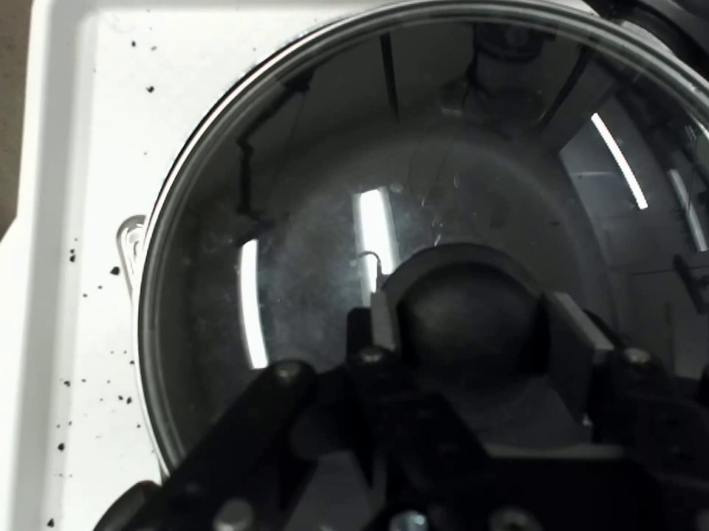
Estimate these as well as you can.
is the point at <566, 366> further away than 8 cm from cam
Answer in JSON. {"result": true}
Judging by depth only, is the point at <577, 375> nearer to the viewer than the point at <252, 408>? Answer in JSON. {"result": false}
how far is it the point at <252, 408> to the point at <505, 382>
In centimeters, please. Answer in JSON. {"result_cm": 7.7}
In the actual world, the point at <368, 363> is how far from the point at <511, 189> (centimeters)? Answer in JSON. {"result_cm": 12.0}
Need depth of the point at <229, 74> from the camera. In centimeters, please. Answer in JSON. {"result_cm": 33.7}
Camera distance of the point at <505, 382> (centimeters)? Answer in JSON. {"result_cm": 15.1}
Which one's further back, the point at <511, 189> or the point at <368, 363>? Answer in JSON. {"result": "point at <511, 189>"}
